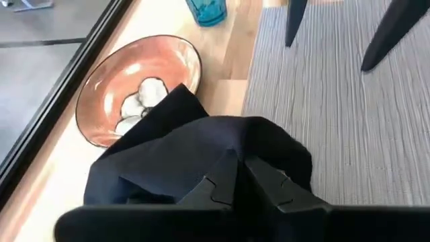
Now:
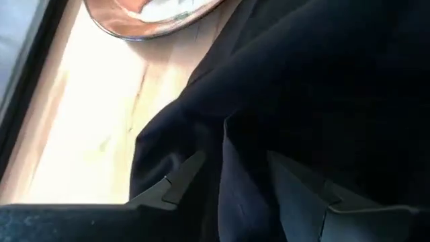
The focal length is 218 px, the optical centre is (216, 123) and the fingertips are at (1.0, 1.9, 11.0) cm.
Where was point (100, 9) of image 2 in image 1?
[88, 127]
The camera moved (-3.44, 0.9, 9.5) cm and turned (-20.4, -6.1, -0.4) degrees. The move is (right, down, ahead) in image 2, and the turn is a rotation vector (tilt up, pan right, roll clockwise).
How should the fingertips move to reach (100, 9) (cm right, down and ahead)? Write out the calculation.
In image 1: (88, 127)
Lens distortion: small
Without the rotation = (88, 127) rotated by (20.4, 6.1, 0.4) degrees = (112, 48)
Parallax in y = 48 − 9 = 39 px
Pixels from centre = 48 − 123 = -75 px
Depth = (focal length × move down − pixels from centre × move ahead) / parallax = (218 × 0.9 − (-75) × 9.5) / 39 = (196.2 − (-712.5)) / 39 = 908.7 / 39 = 23.3 cm
Right of the camera ≈ -12.6 cm
Down from the camera ≈ -12.3 cm
From the fingertips = (right, down, depth) − fingertips = (-12.6, -12.3, 23.3) − (1.0, 1.9, 11.0) = (-13.6, -14.2, 12.3) cm
Between the fingers? no
